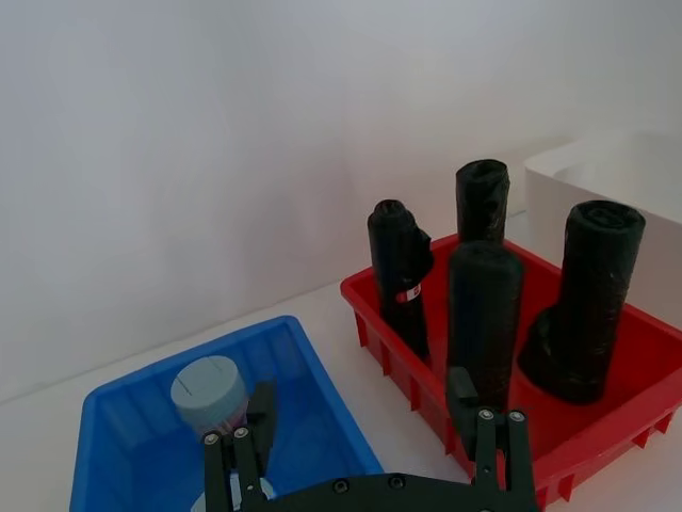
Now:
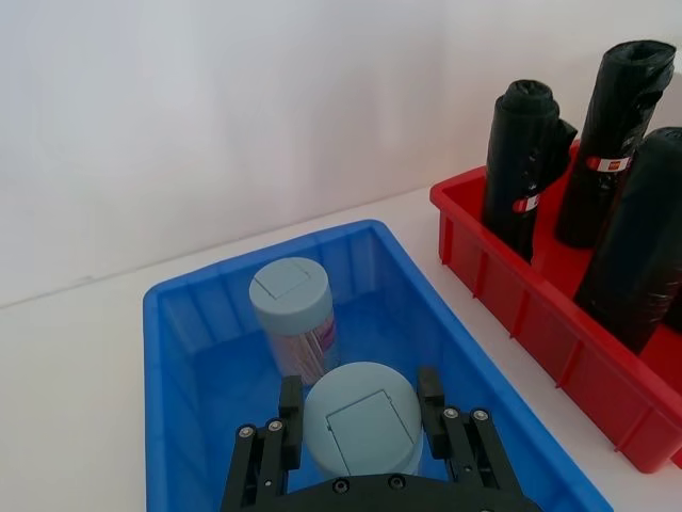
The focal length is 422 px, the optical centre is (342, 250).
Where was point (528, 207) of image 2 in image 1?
[409, 298]
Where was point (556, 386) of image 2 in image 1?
[446, 453]
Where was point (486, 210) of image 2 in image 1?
[381, 301]
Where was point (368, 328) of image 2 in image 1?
[290, 411]
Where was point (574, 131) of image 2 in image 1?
[429, 238]
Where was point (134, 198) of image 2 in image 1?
[85, 309]
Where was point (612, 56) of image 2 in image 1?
[461, 174]
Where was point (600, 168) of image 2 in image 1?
hidden
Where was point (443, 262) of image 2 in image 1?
[362, 345]
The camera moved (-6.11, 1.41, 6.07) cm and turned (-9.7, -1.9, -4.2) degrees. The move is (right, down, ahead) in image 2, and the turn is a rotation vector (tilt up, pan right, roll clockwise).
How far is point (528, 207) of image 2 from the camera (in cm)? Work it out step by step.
Same point in image 1: (409, 298)
Lens distortion: small
With the camera's turn undone = (409, 298) rotated by (9.7, 1.9, 4.2) degrees = (422, 232)
Parallax in x = 422 - 528 = -106 px
Pixels from centre = 422 - 342 = 80 px
Depth = (focal length * move right - pixels from centre * move ahead) / parallax = (422 * (-6.11) - 80 * 6.07) / (-106) = (-2578.42 - 485.6) / (-106) = -3064.02 / (-106) = 28.9 cm
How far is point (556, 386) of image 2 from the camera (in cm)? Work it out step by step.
Same point in image 1: (446, 453)
Lens distortion: small
With the camera's turn undone = (446, 453) rotated by (9.7, 1.9, 4.2) degrees = (442, 379)
Parallax in x = 442 - 556 = -114 px
Pixels from centre = 442 - 342 = 100 px
Depth = (focal length * move right - pixels from centre * move ahead) / parallax = (422 * (-6.11) - 100 * 6.07) / (-114) = (-2578.42 - 607) / (-114) = -3185.42 / (-114) = 27.9 cm
